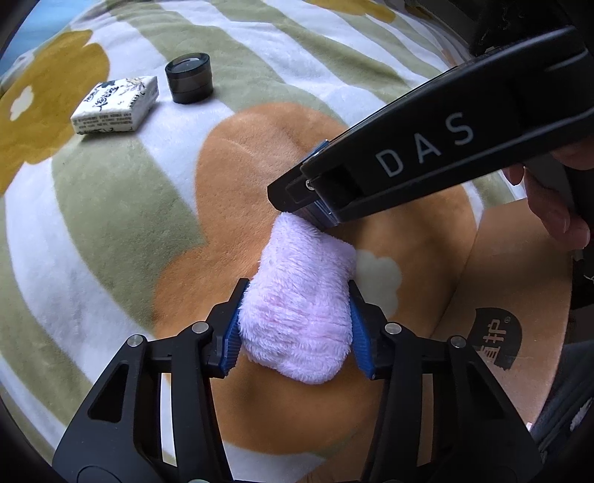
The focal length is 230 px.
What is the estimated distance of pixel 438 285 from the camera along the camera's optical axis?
0.490ft

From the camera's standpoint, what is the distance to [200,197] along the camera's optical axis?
0.399ft

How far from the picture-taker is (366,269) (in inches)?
5.49

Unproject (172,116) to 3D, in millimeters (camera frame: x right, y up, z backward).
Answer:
(-87, 78, -128)

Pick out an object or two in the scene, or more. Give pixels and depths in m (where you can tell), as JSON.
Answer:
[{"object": "black round jar", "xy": [189, 82], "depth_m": 0.126}, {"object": "white printed tissue pack", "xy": [115, 106]}, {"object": "folded lilac towel", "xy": [301, 297], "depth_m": 0.092}]

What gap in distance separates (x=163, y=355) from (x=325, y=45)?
307mm

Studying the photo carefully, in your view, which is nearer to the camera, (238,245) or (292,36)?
(238,245)

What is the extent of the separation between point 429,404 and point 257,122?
219 mm

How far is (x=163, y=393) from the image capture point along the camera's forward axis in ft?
0.311

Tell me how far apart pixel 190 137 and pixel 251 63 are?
10.5cm

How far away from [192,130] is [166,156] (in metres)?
0.025

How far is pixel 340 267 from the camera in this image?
4.20 inches

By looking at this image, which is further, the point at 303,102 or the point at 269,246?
the point at 303,102

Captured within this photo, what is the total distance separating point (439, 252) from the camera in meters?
0.157

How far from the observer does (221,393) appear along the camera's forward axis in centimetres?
10.3

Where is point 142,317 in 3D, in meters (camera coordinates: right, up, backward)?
(-0.090, -0.051, -0.103)

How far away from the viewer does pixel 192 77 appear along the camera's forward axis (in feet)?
0.406

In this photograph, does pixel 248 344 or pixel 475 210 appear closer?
pixel 248 344
